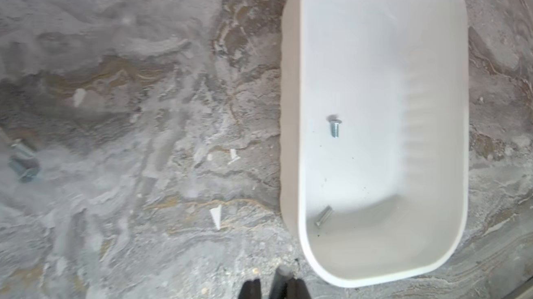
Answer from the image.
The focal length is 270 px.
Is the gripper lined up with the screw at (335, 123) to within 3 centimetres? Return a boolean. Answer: false
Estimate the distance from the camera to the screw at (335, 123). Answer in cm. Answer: 26.0 centimetres
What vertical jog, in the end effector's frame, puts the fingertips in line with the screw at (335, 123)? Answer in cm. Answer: 2.0 centimetres down
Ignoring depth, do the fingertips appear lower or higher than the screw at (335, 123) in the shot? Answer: lower
